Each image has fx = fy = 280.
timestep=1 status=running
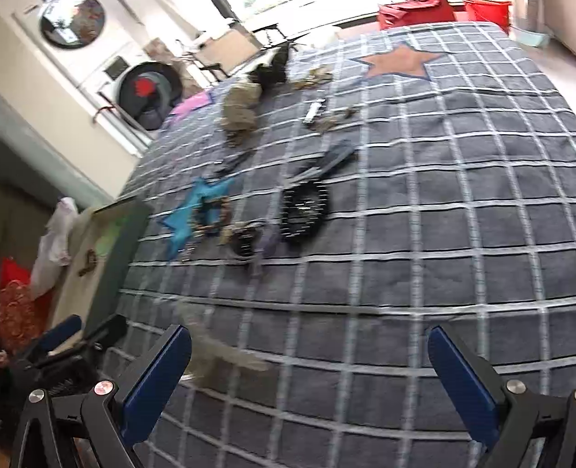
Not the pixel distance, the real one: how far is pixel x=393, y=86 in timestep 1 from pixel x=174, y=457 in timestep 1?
Close to 452 mm.
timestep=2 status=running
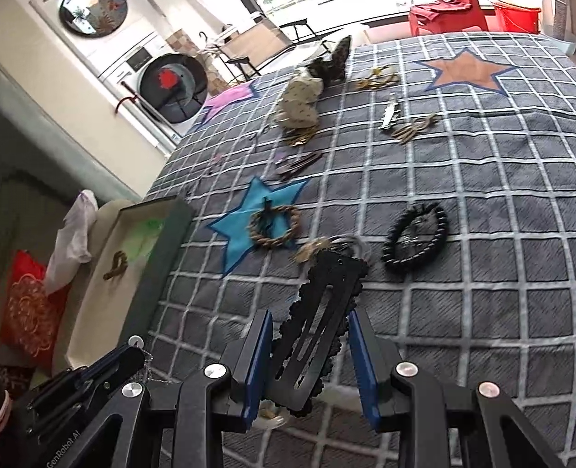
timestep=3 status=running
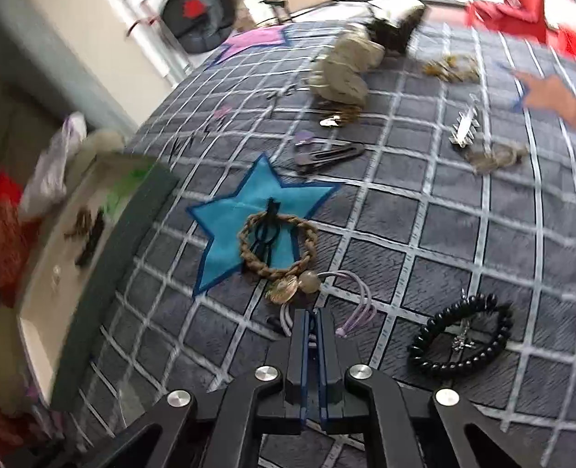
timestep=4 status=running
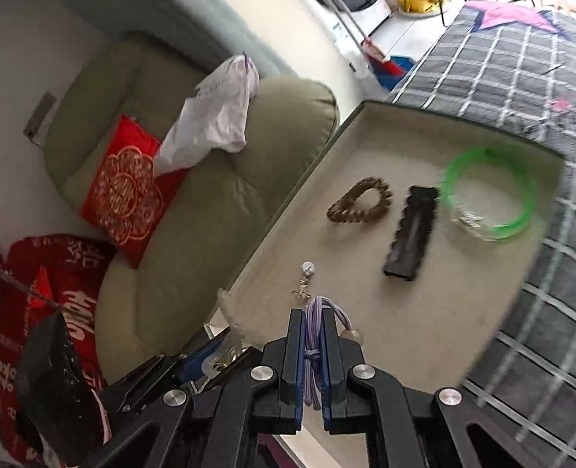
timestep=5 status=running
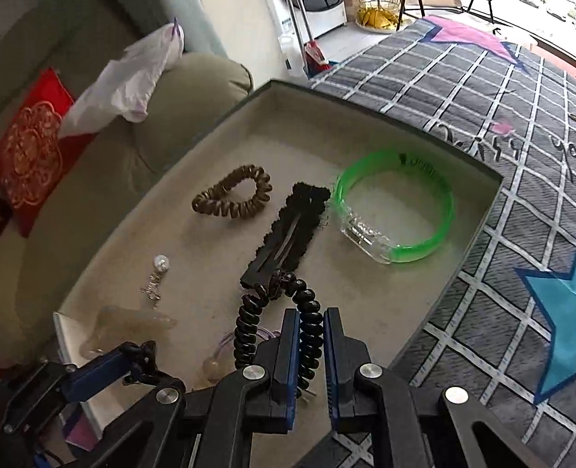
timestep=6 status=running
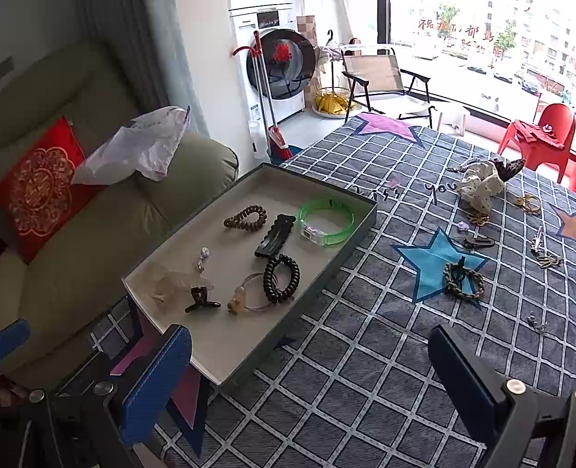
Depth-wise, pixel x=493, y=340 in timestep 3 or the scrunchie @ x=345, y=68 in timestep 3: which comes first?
Pixel x=493, y=340 in timestep 3 is closest.
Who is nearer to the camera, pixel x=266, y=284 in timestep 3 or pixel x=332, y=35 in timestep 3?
Pixel x=266, y=284 in timestep 3 is closer.
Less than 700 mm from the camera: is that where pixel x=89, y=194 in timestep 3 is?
yes
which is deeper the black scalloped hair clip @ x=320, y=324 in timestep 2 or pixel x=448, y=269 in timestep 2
It would be pixel x=448, y=269 in timestep 2.
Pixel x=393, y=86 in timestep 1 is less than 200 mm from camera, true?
no
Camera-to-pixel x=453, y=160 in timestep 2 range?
216 mm or so.
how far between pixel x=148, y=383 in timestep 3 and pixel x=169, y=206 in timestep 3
Straight line: 162 mm.
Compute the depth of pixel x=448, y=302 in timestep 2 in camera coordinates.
162 mm from the camera.
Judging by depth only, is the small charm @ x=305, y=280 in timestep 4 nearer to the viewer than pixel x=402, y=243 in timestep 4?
no
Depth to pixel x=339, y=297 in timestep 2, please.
126 mm, roughly.
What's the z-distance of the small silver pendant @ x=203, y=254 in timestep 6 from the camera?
Somewhere near 365 mm.
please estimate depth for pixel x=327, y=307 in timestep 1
Pixel x=327, y=307 in timestep 1 sits about 190 mm away.
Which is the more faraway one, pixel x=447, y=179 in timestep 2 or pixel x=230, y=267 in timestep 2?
Pixel x=230, y=267 in timestep 2 is the farther one.
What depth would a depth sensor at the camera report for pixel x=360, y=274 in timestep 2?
131 mm or so.
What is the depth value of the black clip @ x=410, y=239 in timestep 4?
About 199 mm.
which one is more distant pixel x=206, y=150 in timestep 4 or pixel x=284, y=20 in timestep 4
Pixel x=284, y=20 in timestep 4 is more distant.
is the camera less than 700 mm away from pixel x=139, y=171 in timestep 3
yes
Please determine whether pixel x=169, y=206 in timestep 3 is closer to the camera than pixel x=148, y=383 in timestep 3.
no
